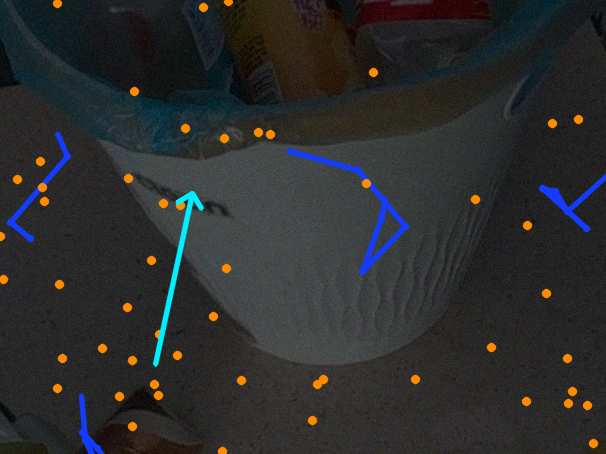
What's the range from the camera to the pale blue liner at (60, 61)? Around 25.2cm.
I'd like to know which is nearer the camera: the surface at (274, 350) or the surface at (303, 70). The surface at (303, 70).
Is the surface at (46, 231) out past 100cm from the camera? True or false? False.
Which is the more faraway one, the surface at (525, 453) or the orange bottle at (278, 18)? The surface at (525, 453).
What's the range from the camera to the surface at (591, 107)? Around 59.2cm.
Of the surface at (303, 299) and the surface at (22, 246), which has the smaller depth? The surface at (303, 299).
